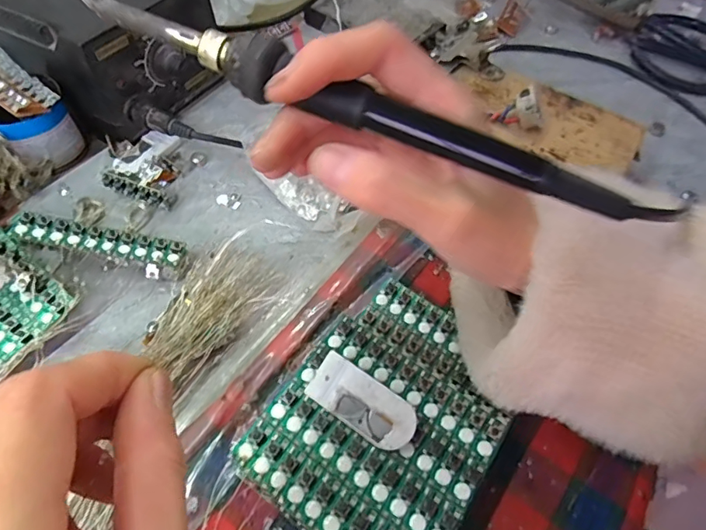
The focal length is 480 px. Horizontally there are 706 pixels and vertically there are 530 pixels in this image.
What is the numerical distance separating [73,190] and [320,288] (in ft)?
0.631

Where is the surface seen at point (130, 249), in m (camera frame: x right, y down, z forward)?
(-0.133, -0.009, 0.284)

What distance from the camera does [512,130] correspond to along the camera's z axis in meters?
0.332

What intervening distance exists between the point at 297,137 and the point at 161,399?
101mm

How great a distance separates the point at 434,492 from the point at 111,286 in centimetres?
21.7

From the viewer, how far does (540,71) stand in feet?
1.490

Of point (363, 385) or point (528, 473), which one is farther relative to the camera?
point (528, 473)

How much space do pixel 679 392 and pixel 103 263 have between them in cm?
30.6

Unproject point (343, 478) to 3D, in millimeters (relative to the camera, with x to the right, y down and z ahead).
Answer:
(-4, 93, 213)

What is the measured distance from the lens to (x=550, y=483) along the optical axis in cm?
24.4

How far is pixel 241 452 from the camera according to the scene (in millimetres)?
215

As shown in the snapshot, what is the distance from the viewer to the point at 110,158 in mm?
346

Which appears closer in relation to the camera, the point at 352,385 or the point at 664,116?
the point at 352,385

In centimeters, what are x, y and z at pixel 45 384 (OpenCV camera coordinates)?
(-6.6, 2.6, 10.4)

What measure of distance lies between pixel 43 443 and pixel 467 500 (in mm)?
173

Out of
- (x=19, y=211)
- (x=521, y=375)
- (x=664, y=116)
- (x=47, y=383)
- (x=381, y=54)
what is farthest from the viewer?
(x=664, y=116)

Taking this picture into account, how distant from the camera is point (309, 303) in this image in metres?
0.289

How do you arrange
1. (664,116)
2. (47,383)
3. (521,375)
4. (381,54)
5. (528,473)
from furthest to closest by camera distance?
(664,116), (528,473), (521,375), (381,54), (47,383)

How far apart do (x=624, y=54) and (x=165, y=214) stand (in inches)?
17.32

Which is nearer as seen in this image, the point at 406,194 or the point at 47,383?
the point at 47,383

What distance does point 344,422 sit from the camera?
0.224 meters

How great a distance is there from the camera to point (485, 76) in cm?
36.6

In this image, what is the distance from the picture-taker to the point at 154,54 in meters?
0.337
